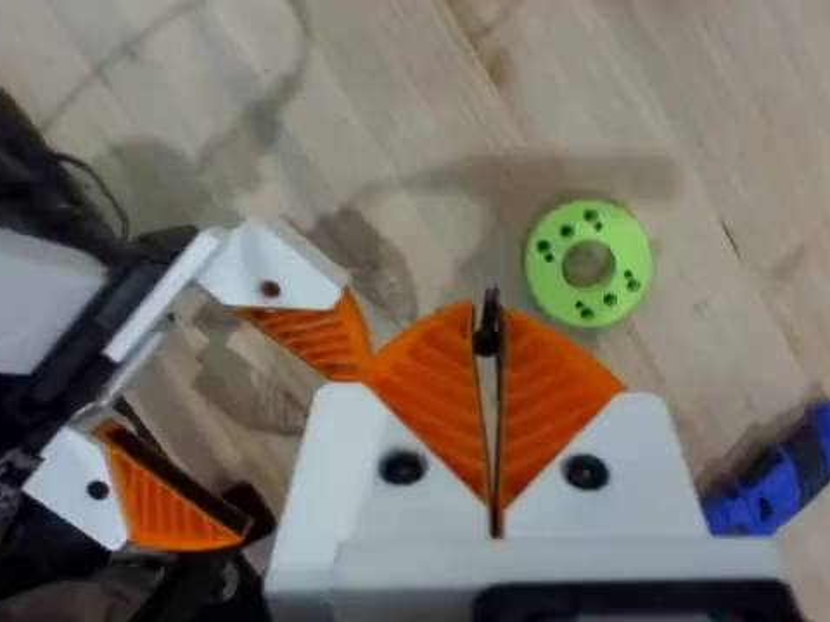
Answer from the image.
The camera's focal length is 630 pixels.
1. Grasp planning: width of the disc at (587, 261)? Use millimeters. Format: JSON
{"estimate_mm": 88}
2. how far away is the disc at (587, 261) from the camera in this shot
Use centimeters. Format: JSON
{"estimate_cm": 45.7}
